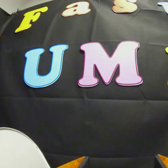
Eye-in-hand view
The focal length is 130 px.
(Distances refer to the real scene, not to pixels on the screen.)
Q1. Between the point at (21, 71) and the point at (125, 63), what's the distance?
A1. 68.6 centimetres

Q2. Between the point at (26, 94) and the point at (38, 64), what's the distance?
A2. 23.1 centimetres

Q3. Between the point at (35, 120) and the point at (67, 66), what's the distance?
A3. 41.4 centimetres

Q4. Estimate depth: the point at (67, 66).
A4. 78.4 centimetres

